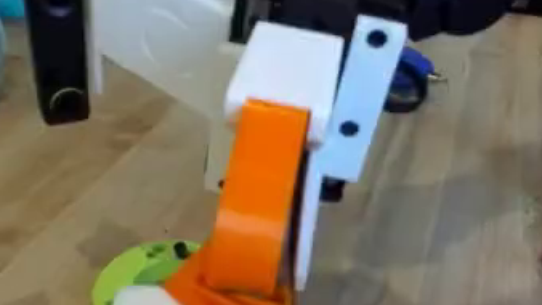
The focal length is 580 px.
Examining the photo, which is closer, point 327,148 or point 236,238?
point 236,238

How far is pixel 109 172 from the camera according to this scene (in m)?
0.514

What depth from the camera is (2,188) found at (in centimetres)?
49.0

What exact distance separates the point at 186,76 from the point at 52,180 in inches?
11.06

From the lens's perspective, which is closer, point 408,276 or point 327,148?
point 327,148

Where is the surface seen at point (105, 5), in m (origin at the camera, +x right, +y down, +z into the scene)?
(-0.077, -0.068, 0.281)

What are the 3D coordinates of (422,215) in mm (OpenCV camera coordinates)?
(122, 51, 467)

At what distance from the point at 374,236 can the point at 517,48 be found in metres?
0.457

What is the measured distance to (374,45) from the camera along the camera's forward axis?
21.7 centimetres

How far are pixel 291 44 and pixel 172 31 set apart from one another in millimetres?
83

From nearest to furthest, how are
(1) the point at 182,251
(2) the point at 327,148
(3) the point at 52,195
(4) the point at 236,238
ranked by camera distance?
(4) the point at 236,238
(2) the point at 327,148
(1) the point at 182,251
(3) the point at 52,195

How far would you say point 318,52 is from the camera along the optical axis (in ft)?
0.644

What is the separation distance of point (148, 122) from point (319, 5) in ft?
1.329

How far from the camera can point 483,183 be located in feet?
1.671

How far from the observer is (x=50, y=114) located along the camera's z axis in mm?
327

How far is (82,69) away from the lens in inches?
12.44

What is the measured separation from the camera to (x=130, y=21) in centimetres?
27.5

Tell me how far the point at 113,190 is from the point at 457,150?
0.319 metres

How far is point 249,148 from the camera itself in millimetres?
156

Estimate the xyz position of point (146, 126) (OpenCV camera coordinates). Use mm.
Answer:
(-123, -26, 585)

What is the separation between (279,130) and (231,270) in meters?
0.040

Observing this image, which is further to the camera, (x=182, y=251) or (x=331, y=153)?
(x=182, y=251)

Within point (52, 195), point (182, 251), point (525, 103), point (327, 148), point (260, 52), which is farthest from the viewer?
point (525, 103)
